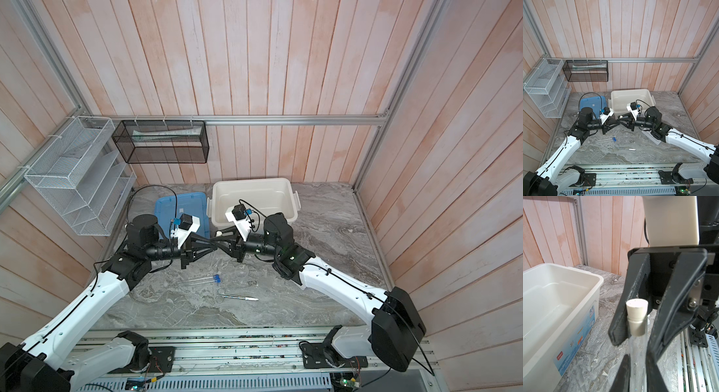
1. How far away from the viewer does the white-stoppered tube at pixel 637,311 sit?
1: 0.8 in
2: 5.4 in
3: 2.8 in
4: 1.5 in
3
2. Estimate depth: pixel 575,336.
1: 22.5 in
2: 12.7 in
2
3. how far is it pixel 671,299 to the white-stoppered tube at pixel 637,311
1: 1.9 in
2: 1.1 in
2
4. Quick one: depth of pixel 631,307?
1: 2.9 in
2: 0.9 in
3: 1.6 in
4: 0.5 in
1
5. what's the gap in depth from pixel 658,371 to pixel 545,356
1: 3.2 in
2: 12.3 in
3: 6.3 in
3
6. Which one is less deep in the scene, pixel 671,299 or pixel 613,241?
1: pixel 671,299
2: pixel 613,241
1
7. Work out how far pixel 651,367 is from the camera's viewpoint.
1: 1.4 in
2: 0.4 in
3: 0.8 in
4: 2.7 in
4
